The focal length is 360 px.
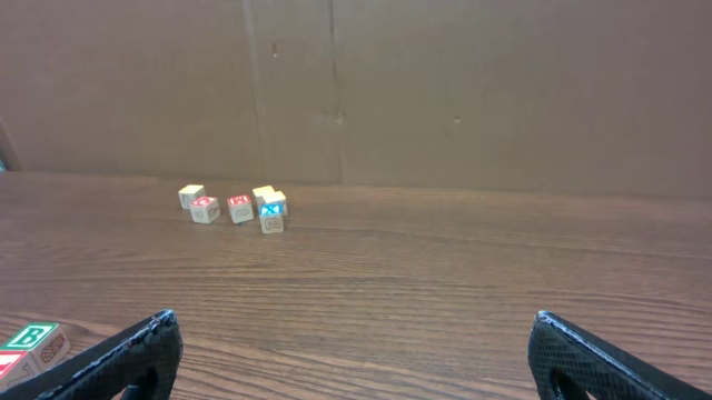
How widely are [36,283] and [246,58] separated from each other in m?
0.43

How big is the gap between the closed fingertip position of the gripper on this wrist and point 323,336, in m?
0.26

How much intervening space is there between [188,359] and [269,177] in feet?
1.37

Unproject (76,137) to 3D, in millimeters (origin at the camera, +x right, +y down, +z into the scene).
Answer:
(-602, -133, 779)

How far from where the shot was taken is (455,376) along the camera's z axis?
291 millimetres

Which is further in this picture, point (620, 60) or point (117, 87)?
point (117, 87)

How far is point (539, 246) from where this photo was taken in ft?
1.48

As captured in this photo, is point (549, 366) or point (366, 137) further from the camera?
point (366, 137)

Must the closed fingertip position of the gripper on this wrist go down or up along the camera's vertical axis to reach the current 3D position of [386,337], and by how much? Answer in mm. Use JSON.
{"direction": "down", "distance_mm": 93}

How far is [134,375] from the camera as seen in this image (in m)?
0.07

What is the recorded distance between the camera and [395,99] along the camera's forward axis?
581 millimetres

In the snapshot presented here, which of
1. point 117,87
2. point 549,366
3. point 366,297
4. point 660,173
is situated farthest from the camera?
point 117,87

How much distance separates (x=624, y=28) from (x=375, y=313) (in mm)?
497

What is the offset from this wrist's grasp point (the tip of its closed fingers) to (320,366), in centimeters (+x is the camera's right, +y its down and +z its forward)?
(-2.7, 10.8, 21.1)

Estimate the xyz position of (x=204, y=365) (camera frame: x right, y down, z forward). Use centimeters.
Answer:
(-12.9, 14.5, 31.1)

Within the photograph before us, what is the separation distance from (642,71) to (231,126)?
25.49 inches

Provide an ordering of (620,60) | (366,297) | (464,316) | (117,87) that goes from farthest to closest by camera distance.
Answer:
1. (117,87)
2. (620,60)
3. (366,297)
4. (464,316)

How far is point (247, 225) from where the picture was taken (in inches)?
21.19

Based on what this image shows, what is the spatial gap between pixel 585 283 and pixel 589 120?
0.28 m

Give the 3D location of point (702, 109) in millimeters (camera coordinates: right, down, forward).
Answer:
(485, -123, 497)

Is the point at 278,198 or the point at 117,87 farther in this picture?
the point at 117,87

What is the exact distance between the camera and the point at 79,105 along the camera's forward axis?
0.74 m

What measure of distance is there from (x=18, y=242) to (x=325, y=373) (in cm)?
52.2

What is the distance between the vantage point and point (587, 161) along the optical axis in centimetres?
55.9

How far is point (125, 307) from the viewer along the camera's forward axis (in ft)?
1.26

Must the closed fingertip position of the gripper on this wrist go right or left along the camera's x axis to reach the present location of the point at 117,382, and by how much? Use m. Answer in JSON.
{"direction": "left", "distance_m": 0.046}

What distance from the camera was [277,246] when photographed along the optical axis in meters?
0.48
